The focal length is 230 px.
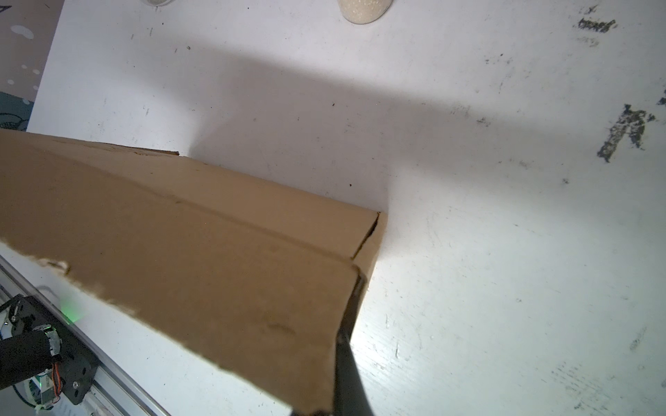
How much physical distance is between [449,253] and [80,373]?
54.8 centimetres

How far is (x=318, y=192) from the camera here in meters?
0.27

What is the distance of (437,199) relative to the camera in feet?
0.77

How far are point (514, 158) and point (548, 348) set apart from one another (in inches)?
6.33

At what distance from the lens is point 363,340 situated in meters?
0.25

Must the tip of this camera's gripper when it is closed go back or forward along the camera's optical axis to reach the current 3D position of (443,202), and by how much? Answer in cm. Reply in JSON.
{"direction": "forward", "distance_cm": 14.0}

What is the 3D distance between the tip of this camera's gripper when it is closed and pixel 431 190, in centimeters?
18.7

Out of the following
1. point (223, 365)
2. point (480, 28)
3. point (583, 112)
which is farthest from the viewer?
point (480, 28)

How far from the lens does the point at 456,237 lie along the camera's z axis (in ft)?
0.75

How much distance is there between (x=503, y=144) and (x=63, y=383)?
2.215ft

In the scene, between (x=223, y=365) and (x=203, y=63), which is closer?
(x=223, y=365)

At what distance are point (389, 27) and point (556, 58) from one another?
0.16 metres

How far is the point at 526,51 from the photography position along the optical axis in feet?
0.72

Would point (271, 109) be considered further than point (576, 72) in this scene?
Yes

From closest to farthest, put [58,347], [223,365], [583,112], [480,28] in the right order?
[223,365] < [583,112] < [480,28] < [58,347]

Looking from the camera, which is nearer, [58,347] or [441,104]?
[441,104]

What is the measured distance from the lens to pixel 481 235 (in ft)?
0.73

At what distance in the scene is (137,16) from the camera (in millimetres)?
369

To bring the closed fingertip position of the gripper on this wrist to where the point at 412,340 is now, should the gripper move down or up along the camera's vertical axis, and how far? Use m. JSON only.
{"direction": "down", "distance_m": 0.078}

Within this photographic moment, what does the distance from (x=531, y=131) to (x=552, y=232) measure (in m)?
0.09

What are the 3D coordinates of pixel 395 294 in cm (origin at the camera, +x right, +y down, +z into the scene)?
(6.5, 8.8, 24.2)

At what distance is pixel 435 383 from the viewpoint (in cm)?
22.8

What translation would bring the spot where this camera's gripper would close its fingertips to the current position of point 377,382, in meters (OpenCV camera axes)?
(0.048, 0.123, 0.149)

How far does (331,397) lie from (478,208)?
22.0 cm

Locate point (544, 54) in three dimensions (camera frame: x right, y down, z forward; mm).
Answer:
(197, -130, 216)

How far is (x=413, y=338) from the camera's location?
23.6cm

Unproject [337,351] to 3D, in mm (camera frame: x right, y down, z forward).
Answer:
(2, 46, 77)
